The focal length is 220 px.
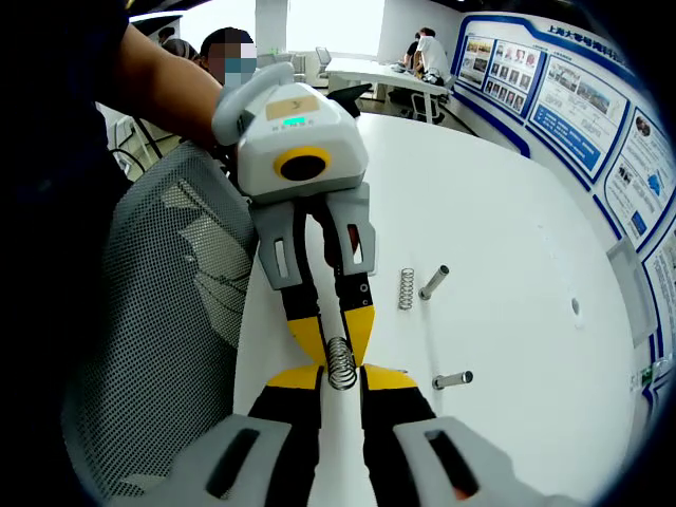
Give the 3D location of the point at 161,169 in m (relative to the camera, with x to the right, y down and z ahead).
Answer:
(-0.191, -0.096, 0.162)

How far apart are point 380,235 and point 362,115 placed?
20.40 inches

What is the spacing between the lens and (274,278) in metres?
0.140

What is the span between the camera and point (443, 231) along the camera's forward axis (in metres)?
0.326

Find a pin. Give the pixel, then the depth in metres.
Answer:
(434,281), 0.226 metres

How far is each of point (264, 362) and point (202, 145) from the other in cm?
25.8

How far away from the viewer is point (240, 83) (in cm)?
8.2

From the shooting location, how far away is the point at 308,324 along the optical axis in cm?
14.1

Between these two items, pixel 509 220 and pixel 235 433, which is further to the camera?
pixel 509 220

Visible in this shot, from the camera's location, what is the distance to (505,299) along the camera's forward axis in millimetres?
262

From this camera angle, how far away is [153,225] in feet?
0.522

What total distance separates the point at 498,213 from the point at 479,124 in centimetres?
333.8

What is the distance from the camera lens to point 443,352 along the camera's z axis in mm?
220

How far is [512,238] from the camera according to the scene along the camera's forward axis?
13.32 inches

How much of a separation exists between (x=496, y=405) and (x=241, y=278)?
369mm

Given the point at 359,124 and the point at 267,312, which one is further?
the point at 359,124

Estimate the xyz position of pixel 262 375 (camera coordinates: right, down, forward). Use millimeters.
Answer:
(-81, 117, 196)

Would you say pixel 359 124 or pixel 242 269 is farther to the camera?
pixel 359 124

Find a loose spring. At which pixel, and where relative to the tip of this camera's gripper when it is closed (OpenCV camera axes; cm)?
(406, 287), offset (7.3, -2.9, 13.4)
